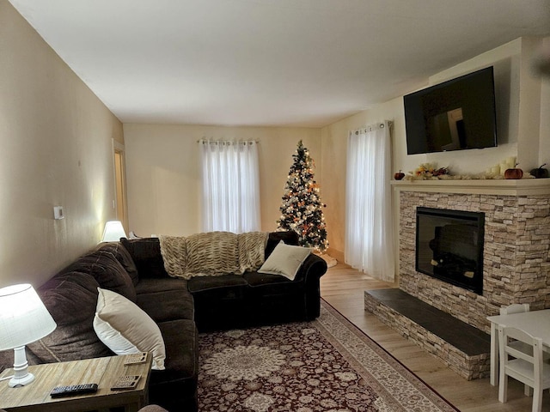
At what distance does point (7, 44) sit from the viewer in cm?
200

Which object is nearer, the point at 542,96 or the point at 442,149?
the point at 542,96

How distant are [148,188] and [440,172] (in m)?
4.83

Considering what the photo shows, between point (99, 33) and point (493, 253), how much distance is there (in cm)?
345

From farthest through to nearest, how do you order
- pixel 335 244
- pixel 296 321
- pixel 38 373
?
pixel 335 244 > pixel 296 321 > pixel 38 373

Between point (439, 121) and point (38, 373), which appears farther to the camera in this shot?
point (439, 121)

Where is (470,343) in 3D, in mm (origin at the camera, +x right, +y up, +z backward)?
(1531, -1080, -2789)

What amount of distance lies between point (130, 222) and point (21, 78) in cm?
444

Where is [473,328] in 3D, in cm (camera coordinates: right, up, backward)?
(170, -105, -305)

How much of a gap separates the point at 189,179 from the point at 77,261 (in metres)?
3.78

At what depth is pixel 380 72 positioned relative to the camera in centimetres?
354

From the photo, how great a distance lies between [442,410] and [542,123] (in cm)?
234

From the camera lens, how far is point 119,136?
19.3ft

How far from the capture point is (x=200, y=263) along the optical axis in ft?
13.2

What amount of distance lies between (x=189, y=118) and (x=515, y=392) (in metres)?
5.34

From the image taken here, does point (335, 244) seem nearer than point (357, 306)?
No

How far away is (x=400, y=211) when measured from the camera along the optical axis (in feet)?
13.8

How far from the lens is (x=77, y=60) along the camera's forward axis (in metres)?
3.01

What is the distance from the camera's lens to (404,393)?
249 cm

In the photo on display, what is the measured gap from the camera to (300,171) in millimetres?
6367

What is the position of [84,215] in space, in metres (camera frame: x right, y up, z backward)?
(-1.85, -0.09, -3.46)

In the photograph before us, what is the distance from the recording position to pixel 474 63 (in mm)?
3213

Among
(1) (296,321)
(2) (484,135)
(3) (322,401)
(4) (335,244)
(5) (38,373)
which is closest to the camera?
(5) (38,373)
